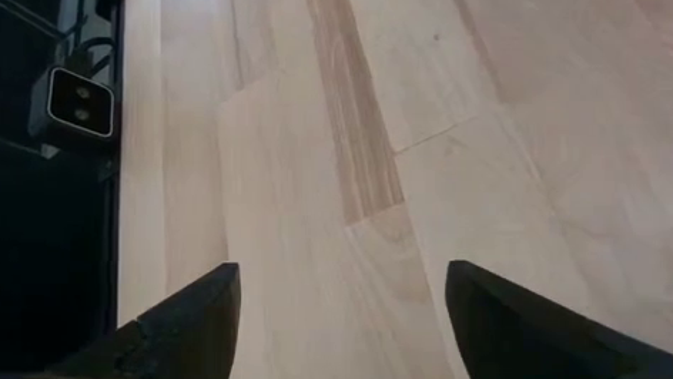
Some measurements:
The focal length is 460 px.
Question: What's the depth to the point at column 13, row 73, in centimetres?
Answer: About 232.5 cm

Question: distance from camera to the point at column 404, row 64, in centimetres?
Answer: About 20.3 cm

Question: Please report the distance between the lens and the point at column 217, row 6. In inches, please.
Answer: About 11.6 in

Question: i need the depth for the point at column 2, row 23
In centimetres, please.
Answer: About 236.8 cm

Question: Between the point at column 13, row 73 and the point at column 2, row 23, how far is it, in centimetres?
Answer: About 30.2 cm

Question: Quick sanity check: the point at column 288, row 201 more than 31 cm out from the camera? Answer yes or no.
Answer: No

